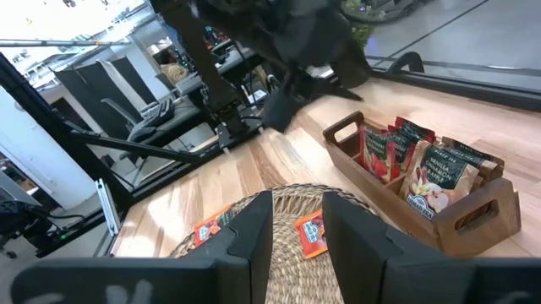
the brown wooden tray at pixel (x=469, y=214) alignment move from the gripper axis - 6 inches to the right, 3 inches down
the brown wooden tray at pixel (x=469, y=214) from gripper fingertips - 7 inches
